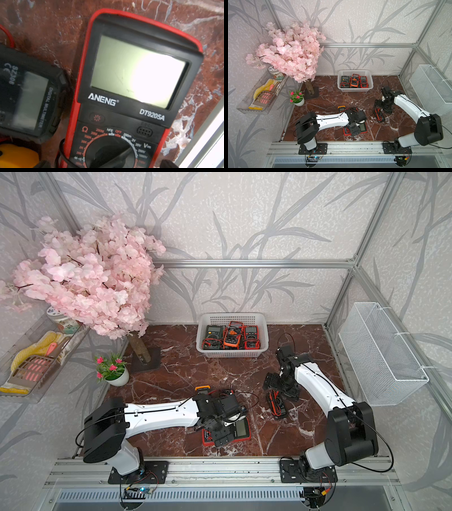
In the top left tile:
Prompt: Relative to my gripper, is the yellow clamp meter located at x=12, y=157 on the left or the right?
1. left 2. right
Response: 1.

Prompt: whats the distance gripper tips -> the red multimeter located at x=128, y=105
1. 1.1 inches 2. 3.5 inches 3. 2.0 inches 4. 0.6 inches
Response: 3.

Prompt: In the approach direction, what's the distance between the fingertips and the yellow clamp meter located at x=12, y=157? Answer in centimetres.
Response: 1.4 centimetres

